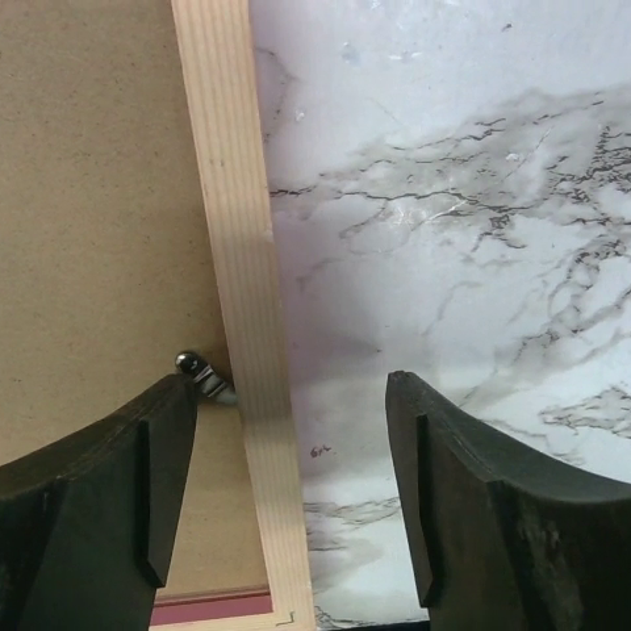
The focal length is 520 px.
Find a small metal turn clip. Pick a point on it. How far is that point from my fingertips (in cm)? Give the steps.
Where the fingertips would meet: pixel (291, 386), depth ≈ 14.9 cm
Small metal turn clip: pixel (217, 388), depth ≈ 16.0 cm
Ahead = object depth − fingertip depth = 16.0 − 14.9 = 1.1 cm
Right of the fingertips ≈ -2.3 cm
Down from the fingertips ≈ 0.2 cm
Total distance = √(ahead² + right² + down²) = √(1.1² + (-2.3)² + 0.2²) = 2.6 cm
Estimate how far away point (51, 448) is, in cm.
9.1
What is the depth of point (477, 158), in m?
0.139
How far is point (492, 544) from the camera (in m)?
0.066
